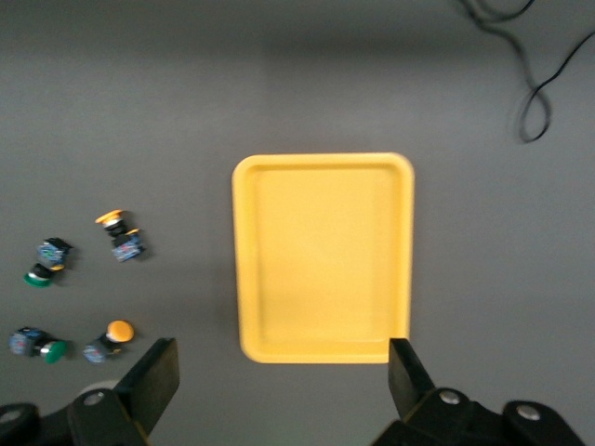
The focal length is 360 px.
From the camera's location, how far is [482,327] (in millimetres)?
594

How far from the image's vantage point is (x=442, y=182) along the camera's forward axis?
21.91 inches

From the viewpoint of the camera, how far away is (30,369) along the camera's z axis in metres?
0.64

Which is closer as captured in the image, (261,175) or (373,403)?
(261,175)

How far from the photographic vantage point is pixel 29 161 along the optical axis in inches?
22.80

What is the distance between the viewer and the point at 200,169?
57.0 centimetres

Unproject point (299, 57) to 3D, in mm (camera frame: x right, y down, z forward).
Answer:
(0, -250, 535)

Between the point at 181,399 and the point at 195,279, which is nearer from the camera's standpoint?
the point at 195,279

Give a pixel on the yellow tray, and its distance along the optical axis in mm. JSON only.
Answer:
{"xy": [323, 348], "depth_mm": 599}

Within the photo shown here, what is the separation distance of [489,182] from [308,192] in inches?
11.07

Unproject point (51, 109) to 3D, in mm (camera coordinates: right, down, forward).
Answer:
(-393, -182, 564)

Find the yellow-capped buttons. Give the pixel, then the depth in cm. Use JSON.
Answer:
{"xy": [112, 216], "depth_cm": 56.6}

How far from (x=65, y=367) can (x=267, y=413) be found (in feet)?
1.22

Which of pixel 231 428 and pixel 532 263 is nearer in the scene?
pixel 532 263

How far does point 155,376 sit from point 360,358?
508mm

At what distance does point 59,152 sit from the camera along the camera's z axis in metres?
0.57

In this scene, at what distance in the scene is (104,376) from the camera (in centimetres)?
64.0

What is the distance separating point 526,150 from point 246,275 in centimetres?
47.2

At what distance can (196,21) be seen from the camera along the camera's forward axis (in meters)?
0.53
